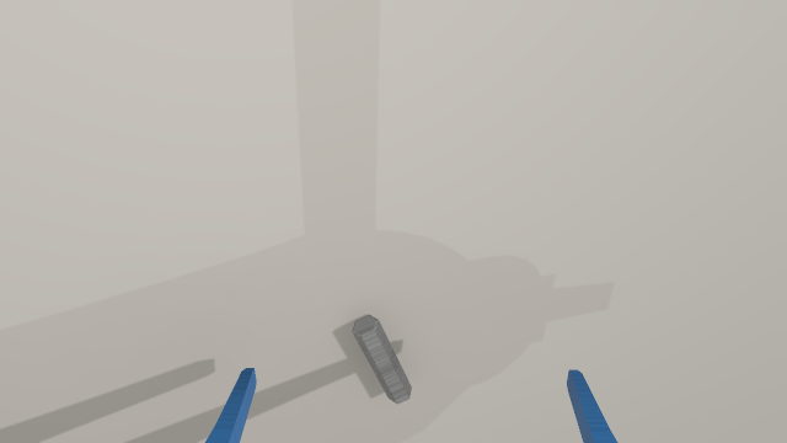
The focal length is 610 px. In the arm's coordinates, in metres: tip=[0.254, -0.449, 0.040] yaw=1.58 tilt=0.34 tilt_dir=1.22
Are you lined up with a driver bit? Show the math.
Driver bit: at (381, 358)
Where the gripper would land: (385, 315)
Gap right in the image ≈ -0.003 m
Gap up in the image ≈ -0.008 m
Image right, in the arm's axes = (cos(yaw), sin(yaw)) = (cos(1.58), sin(1.58)) = (-0.009, 1.000)
Image up, in the arm's axes = (-sin(yaw), cos(yaw)) = (-1.000, -0.009)
Move = gap right · image right + gap up · image up = -0.003 · (-0.009, 1.000) + (-0.008) · (-1.000, -0.009) = (0.008, -0.003) m
Goal = tip + move = (0.254, -0.449) + (0.008, -0.003) = (0.262, -0.452) m
Distance to move = √(0.008² + (-0.003)²) = 0.009 m
Lined up (within 0.02 m)? 0.009 < 0.02, so yes
